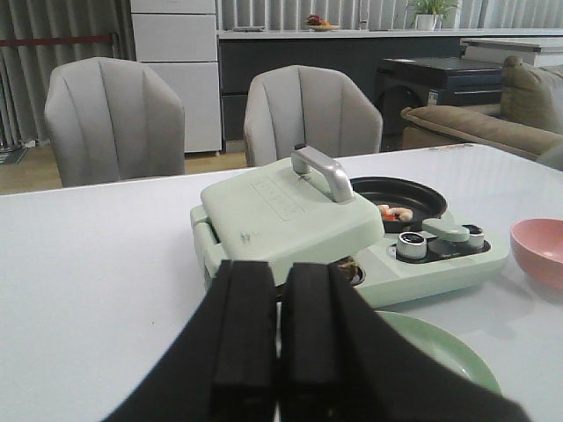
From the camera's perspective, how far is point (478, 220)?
2.444 feet

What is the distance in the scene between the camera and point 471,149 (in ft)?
3.73

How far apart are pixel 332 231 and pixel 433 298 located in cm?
19.5

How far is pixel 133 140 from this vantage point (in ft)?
5.60

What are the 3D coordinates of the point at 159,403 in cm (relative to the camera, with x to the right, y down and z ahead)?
(-1.8, 3.1, 6.2)

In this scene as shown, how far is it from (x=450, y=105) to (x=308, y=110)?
0.93 meters

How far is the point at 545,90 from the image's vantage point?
5.728 ft

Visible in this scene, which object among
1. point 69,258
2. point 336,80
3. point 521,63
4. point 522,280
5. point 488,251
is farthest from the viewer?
point 521,63

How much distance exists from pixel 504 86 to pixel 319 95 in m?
0.90

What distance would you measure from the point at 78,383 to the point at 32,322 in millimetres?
126

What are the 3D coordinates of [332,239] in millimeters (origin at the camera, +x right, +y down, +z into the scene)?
(50, 48, 430)

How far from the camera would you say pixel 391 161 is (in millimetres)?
1039

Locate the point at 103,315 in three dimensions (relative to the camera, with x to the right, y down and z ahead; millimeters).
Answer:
(-207, 143, 503)

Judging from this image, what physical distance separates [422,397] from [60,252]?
26.36 inches

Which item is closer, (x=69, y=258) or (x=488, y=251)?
(x=488, y=251)

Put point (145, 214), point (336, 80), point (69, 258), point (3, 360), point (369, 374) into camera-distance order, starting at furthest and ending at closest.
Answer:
point (336, 80) → point (145, 214) → point (69, 258) → point (3, 360) → point (369, 374)

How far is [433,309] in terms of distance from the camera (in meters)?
0.52

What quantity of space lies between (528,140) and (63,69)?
1.62m

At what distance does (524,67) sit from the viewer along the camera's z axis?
176.0 cm

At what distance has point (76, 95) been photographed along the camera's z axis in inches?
61.69

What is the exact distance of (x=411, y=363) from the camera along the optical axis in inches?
2.79

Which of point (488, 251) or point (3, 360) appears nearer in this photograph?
point (3, 360)

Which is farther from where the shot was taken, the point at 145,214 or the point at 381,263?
the point at 145,214
